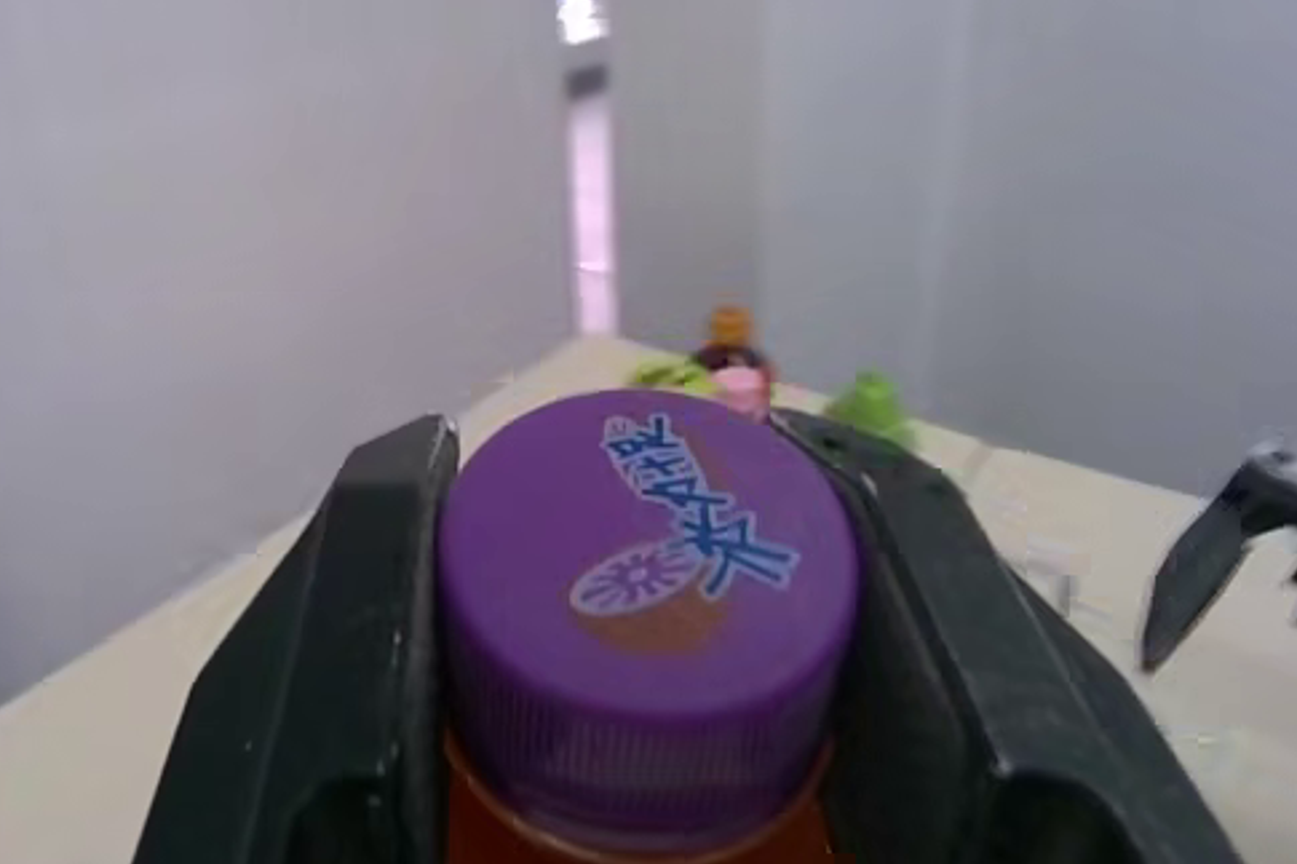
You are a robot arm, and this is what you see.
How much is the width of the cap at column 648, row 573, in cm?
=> 2.7cm
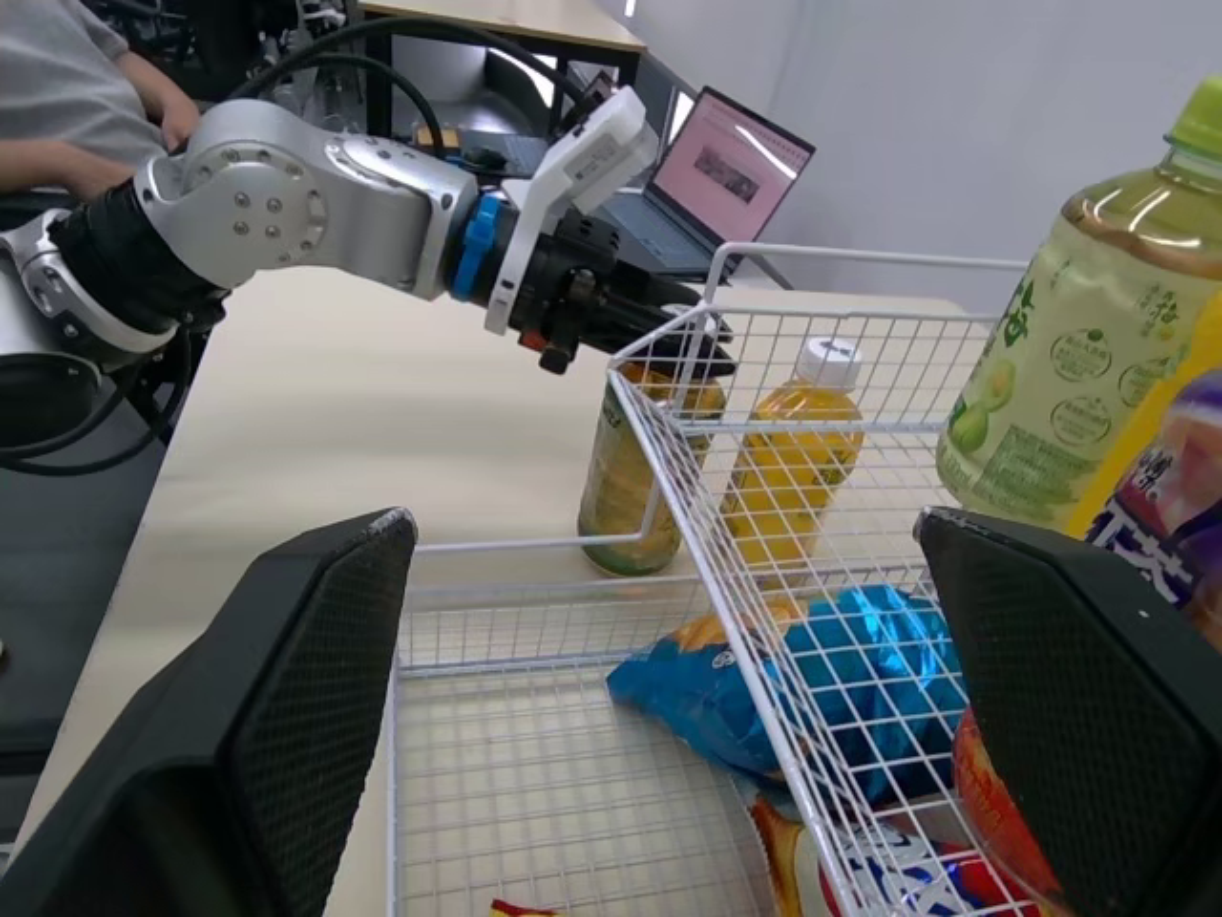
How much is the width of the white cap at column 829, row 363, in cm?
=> 2.9cm
